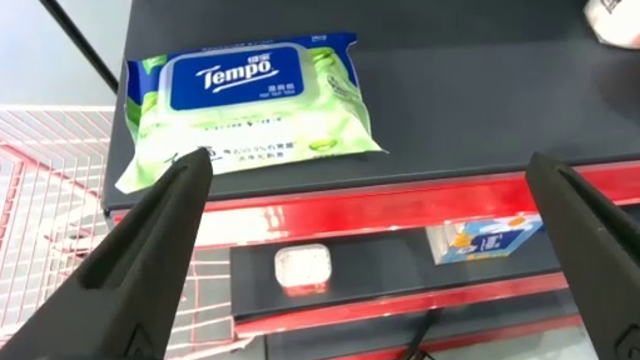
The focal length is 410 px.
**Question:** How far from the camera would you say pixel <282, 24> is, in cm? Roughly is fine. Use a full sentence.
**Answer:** The z-distance from the camera to pixel <282, 24> is 43 centimetres.

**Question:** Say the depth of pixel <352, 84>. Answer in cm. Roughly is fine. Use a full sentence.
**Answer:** Looking through the camera, pixel <352, 84> is about 35 centimetres away.

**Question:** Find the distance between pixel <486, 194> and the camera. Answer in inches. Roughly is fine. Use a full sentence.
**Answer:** Pixel <486, 194> appears at a camera distance of 13 inches.

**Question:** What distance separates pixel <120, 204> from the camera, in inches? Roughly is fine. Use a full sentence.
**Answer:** Pixel <120, 204> sits 13 inches from the camera.

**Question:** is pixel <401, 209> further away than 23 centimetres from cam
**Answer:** Yes

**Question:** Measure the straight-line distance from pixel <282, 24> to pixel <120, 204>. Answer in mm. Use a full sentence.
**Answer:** The direct distance between pixel <282, 24> and pixel <120, 204> works out to 235 millimetres.

